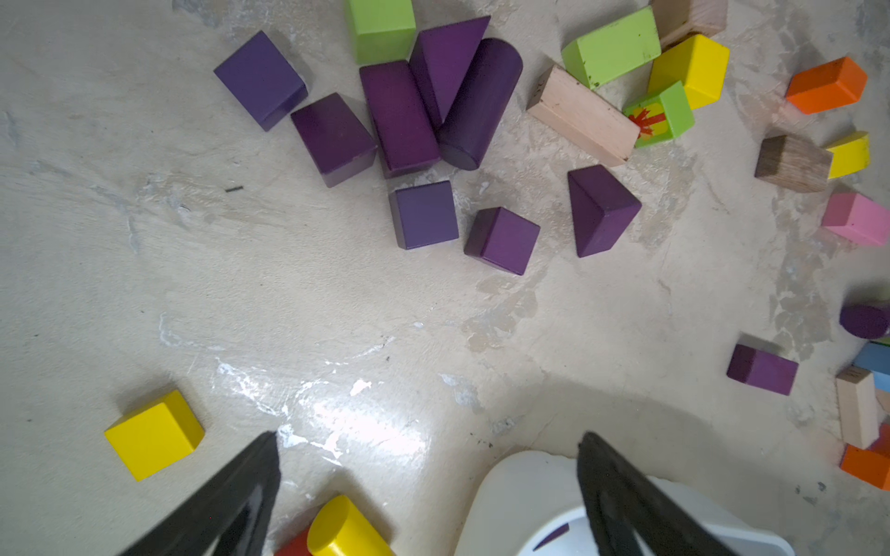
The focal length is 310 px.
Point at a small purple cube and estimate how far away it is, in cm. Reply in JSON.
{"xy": [502, 240], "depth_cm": 17.7}
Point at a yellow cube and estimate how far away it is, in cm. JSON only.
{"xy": [155, 435], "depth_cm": 15.8}
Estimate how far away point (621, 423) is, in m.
0.252
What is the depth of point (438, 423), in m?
0.212
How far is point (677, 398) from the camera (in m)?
0.264
